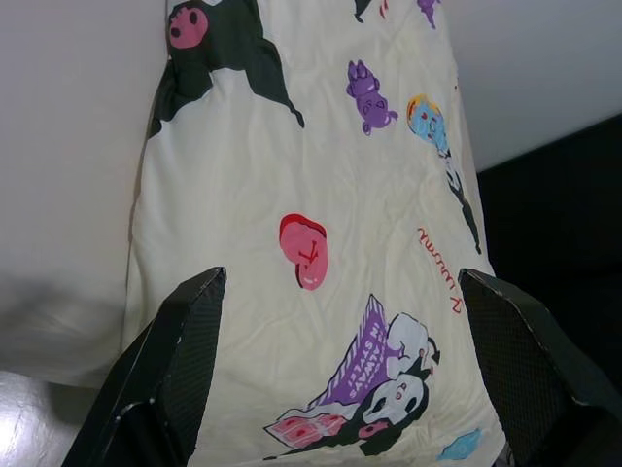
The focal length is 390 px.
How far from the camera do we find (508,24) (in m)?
0.94

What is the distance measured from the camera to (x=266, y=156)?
0.36m

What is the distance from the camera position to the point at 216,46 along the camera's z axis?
1.099 ft

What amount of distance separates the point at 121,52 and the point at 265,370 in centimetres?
29.3

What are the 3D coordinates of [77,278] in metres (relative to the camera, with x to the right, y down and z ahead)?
(-0.161, 0.038, 0.257)

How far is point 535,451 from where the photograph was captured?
72mm

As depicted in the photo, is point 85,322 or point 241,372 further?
point 241,372

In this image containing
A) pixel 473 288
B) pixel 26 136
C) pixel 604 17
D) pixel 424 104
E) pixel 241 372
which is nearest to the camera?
pixel 473 288

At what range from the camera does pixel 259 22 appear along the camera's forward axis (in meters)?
0.39

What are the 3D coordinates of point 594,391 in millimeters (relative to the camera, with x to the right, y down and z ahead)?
(47, 29, 64)

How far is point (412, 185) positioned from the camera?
1.933 ft

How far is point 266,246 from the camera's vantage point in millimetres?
339

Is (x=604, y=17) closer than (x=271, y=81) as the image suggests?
No

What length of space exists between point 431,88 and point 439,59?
0.10 meters

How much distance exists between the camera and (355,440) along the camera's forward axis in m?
0.47

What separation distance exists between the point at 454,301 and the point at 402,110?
0.32 metres

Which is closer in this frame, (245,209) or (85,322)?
(85,322)

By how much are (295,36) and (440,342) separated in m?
0.45

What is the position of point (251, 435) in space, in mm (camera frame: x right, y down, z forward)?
(-61, 206, 367)

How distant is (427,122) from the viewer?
69.7cm

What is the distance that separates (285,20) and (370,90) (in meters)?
0.18

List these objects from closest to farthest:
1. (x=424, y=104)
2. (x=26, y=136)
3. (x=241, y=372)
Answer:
(x=26, y=136), (x=241, y=372), (x=424, y=104)

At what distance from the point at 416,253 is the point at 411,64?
378mm
